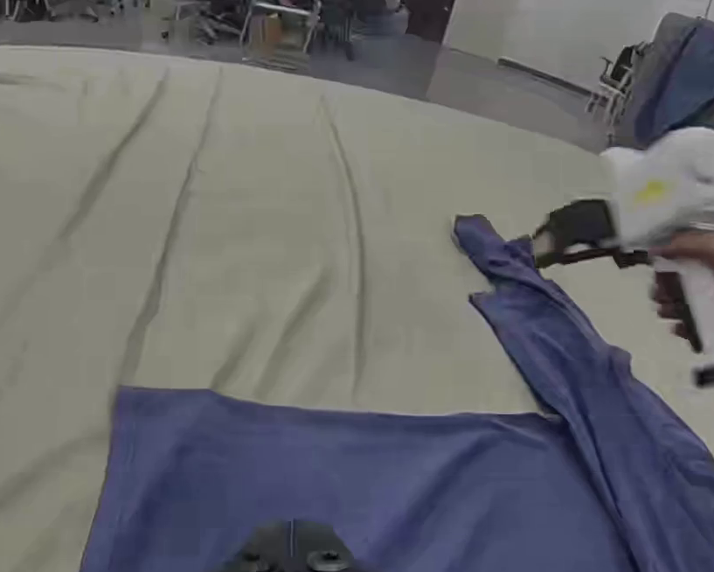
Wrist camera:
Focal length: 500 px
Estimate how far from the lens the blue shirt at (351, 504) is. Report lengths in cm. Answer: 31.7 cm
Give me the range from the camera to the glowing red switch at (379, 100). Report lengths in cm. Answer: can't see any glowing red switch
